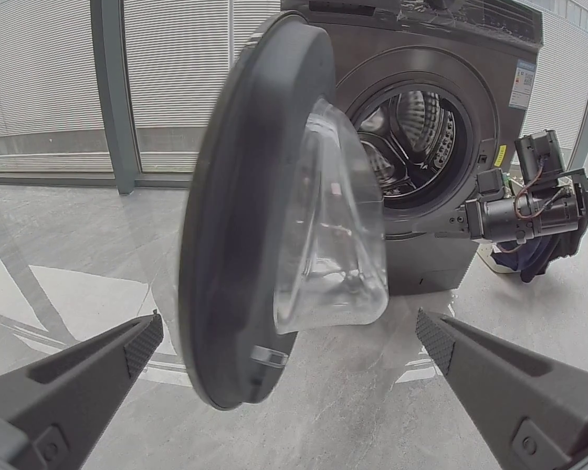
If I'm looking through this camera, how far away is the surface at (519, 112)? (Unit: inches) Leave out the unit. 19.1
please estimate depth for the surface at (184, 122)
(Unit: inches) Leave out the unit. 47.5
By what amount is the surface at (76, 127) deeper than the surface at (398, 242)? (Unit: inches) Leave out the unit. 18.2
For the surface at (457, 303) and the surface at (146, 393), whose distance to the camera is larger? surface at (457, 303)
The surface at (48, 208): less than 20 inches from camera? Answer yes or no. no
